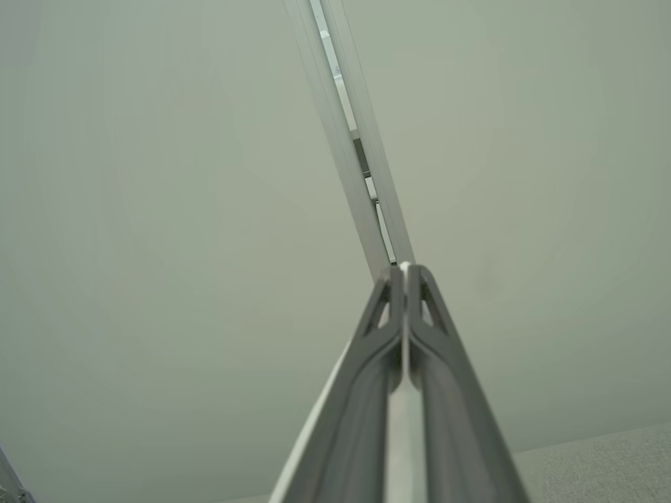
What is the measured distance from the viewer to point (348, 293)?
0.64m

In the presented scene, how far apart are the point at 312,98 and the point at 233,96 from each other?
0.13 meters

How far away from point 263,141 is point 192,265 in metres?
0.25

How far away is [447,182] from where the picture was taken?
1.826 ft

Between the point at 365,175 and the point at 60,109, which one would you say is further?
the point at 60,109

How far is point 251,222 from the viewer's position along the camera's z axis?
0.66 meters

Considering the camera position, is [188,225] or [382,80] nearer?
[382,80]

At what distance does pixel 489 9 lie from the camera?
48.6cm

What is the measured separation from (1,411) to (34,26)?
0.77 metres

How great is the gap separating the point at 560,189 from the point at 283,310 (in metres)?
0.48

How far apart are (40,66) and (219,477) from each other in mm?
784

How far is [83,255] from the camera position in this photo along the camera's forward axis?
0.75 metres

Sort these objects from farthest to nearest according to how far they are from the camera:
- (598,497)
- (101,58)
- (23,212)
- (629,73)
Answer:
(23,212), (101,58), (629,73), (598,497)

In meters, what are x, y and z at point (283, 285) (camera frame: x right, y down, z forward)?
(-0.084, 0.056, 0.666)

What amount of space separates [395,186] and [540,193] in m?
0.21

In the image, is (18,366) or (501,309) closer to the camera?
(501,309)

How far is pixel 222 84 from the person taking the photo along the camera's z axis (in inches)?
23.99

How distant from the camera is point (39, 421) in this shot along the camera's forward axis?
2.858ft

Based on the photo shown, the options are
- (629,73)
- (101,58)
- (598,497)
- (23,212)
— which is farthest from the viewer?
(23,212)

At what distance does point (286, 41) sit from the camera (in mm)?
569

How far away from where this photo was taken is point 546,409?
589 mm

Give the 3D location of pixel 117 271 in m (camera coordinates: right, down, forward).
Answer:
(-0.380, 0.034, 0.739)

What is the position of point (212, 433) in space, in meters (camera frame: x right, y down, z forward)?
(-0.225, 0.341, 0.764)
